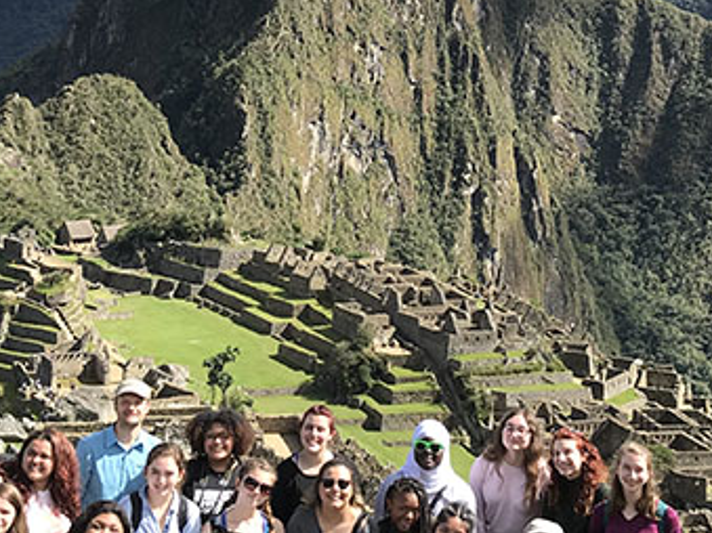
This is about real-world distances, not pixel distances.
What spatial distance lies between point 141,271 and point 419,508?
49480mm

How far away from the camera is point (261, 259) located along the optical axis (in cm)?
5854

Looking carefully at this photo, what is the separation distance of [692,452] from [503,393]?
28.1 ft

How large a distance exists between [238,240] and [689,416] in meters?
28.3

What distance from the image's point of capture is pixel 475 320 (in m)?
53.4

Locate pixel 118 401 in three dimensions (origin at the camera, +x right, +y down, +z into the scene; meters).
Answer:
(-1.62, 0.93, 8.47)

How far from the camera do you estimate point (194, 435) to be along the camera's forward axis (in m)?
8.71

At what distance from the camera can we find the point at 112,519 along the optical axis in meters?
6.98

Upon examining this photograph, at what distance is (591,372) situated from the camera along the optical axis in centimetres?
5129

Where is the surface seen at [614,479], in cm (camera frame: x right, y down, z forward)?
(167, 138, 806)

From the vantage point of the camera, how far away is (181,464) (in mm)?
7954

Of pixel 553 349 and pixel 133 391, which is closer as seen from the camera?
pixel 133 391

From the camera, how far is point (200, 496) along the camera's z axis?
8.10 meters

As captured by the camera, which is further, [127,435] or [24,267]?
[24,267]

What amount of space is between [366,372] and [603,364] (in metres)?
17.5

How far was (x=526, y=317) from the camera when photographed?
67.3m

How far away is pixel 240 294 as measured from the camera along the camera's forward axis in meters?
53.3

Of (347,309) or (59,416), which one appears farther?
(347,309)

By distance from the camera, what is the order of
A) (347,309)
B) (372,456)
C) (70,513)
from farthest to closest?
(347,309) → (372,456) → (70,513)

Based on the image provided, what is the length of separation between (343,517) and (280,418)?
2212 cm

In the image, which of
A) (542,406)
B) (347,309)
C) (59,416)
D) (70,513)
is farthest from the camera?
(347,309)

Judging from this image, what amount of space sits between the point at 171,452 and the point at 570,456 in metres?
2.65

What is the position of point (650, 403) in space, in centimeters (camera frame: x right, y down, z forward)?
(1143, 536, 4854)
